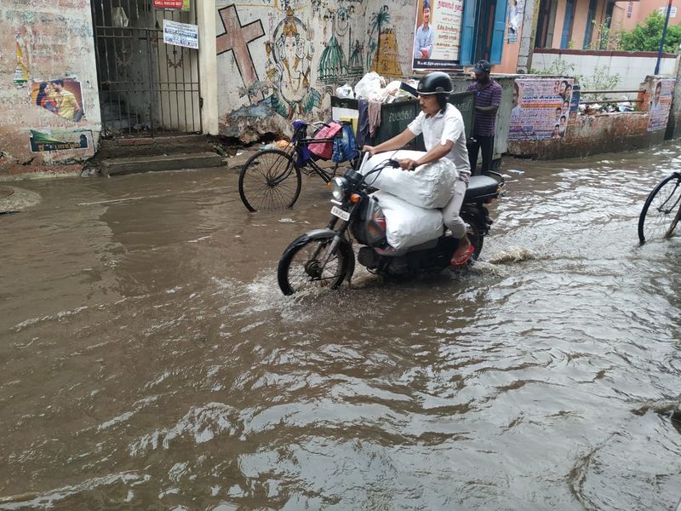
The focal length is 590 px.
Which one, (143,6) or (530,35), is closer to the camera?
(143,6)

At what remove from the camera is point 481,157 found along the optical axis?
33.9 feet

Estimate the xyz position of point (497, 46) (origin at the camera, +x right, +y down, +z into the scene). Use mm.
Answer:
(3748, -4988, 13992)

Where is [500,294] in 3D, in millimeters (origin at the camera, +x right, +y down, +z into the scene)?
(1456, 353, 5348)

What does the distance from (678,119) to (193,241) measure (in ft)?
51.2

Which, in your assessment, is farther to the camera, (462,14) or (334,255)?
(462,14)

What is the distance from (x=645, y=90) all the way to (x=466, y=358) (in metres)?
13.6

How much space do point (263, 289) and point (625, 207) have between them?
6.09 metres

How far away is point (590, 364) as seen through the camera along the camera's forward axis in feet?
13.7

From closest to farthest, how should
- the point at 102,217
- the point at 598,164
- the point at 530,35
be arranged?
the point at 102,217
the point at 598,164
the point at 530,35

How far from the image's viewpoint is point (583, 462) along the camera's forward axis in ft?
10.3

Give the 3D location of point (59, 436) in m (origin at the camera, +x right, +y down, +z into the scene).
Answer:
(-1.51, 0.97, 3.14)

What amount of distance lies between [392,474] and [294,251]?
2159 millimetres

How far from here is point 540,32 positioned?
21422 mm

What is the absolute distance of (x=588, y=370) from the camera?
4109 mm

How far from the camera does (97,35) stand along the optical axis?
9164 millimetres

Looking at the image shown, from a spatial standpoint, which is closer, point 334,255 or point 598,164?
point 334,255

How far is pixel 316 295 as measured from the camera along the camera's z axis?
501 centimetres

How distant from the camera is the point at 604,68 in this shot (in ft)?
56.6

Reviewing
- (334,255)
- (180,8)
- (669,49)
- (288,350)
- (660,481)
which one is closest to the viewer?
(660,481)

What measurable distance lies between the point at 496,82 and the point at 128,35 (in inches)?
268

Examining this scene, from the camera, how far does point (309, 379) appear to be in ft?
12.6

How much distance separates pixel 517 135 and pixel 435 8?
10.5ft
